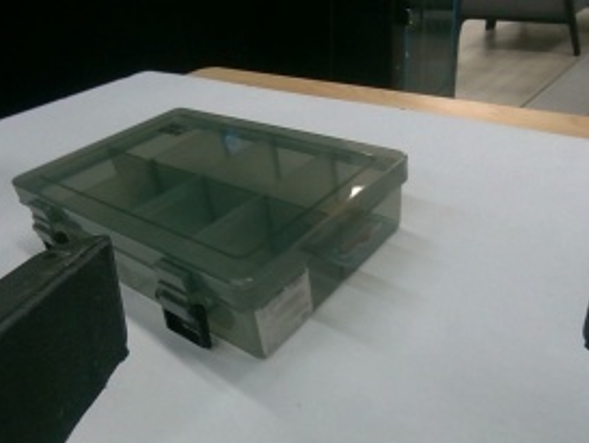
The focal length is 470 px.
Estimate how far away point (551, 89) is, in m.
2.384
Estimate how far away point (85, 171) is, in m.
0.286
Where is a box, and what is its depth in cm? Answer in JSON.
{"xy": [210, 206], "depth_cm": 25.0}
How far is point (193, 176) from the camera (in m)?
0.276
